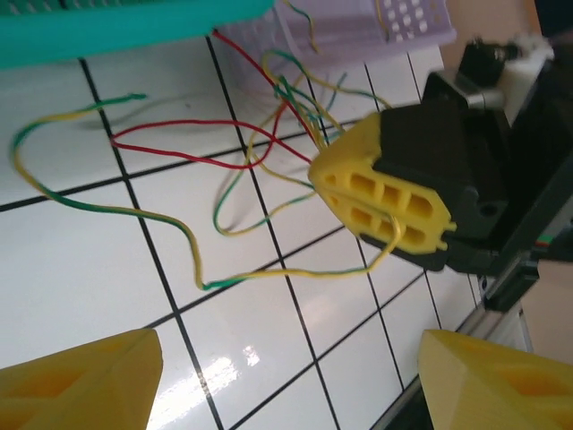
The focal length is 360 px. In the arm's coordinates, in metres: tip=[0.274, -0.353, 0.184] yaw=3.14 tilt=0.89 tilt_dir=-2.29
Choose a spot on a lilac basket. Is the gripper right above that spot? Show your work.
Lilac basket: at (358, 27)
Where the gripper would land: (119, 304)
Gap right in the image: about 0.231 m
Gap up in the image: about 0.299 m
Image right, in the arm's axes = (cos(yaw), sin(yaw)) = (cos(3.14), sin(3.14)) = (-1.000, 0.002)
Image up, in the arm's axes = (-sin(yaw), cos(yaw)) = (-0.002, -1.000)
Move = gap right * image right + gap up * image up = 0.231 * (-1.000, 0.002) + 0.299 * (-0.002, -1.000) = (-0.232, -0.299) m
Target = tip + move = (0.274, -0.353) + (-0.232, -0.299) = (0.042, -0.652) m
Distance to move = sqrt((-0.232)^2 + (-0.299)^2) = 0.378 m
Lined up (within 0.02 m)? 0.378 >= 0.02, so no
